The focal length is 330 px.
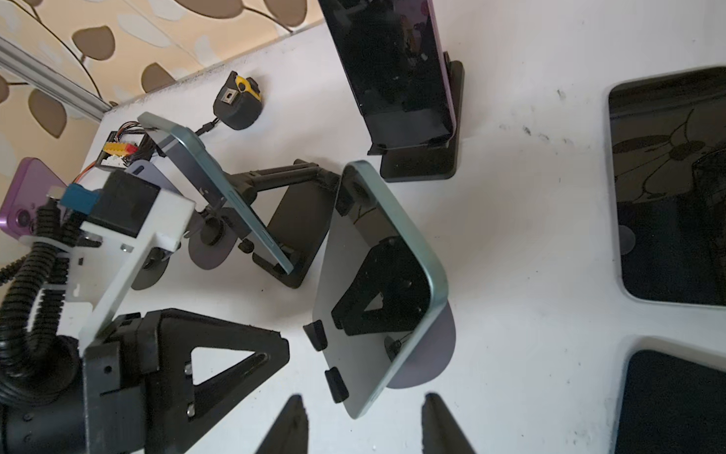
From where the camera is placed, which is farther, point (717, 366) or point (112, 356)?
point (717, 366)

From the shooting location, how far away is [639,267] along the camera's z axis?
0.661 feet

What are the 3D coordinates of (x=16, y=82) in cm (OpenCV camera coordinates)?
(-65.5, -25.6, 62.7)

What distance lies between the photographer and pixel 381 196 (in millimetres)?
127

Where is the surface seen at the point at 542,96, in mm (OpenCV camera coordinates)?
(149, -102, 273)

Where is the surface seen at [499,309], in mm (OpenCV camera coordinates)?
(97, 55, 236)

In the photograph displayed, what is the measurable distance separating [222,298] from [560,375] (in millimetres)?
316

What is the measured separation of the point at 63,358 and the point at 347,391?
14.9 cm

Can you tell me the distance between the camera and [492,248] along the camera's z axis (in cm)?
25.1

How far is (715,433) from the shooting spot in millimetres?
165

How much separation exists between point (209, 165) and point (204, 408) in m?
0.133

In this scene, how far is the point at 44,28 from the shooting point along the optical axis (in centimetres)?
55.7

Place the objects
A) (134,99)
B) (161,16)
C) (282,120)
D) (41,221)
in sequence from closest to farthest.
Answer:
(41,221) < (282,120) < (161,16) < (134,99)

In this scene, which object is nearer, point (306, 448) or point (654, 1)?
point (306, 448)

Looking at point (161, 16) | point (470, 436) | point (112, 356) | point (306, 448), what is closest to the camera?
point (306, 448)

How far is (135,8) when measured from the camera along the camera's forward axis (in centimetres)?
50.2

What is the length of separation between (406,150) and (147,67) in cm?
57.5

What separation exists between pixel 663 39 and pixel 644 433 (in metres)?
0.255

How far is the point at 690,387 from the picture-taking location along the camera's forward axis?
0.174 m

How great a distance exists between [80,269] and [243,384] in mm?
109

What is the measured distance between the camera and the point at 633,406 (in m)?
0.182

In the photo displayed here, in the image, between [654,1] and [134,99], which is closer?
[654,1]

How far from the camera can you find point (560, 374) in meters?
0.208
